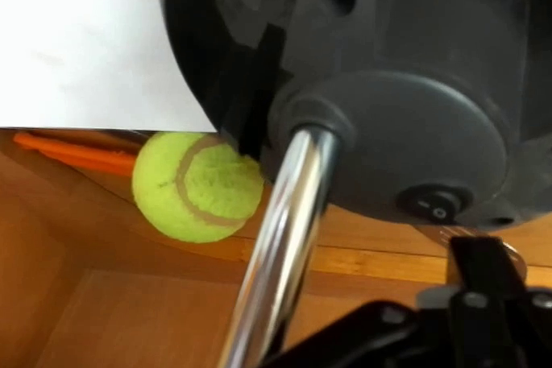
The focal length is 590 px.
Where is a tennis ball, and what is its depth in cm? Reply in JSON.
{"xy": [197, 183], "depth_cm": 27.3}
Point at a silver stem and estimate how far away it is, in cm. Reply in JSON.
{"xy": [269, 291], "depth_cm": 12.8}
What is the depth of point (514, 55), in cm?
14.8
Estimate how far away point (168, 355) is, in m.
0.430
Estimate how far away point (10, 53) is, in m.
0.265
